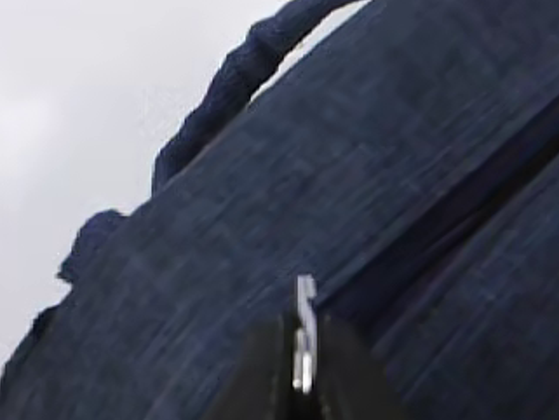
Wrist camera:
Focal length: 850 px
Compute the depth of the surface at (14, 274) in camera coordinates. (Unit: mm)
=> 419 millimeters
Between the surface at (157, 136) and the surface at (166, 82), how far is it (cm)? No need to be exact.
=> 3 centimeters
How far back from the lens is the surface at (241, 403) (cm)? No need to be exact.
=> 9 centimeters
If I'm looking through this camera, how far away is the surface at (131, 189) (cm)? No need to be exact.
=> 43 centimeters
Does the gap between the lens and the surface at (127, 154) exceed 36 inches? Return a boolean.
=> false
